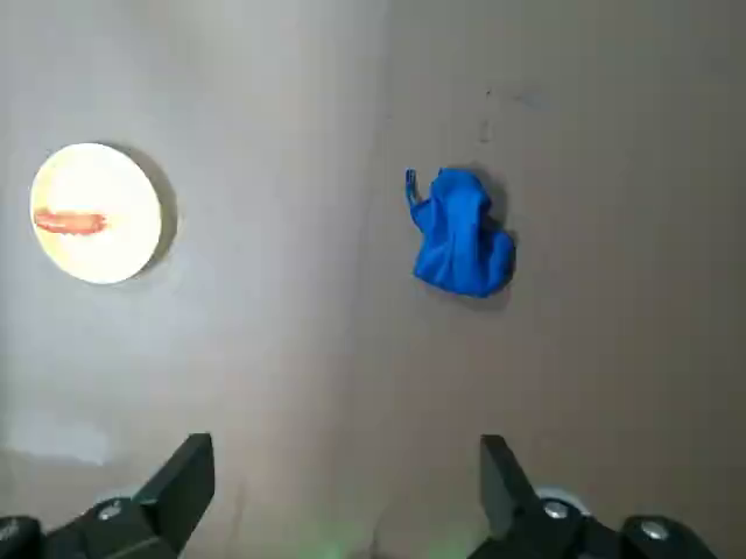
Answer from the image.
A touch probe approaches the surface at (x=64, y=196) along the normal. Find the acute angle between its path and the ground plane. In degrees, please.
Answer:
89°
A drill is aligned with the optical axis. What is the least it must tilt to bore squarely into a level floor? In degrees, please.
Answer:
11°
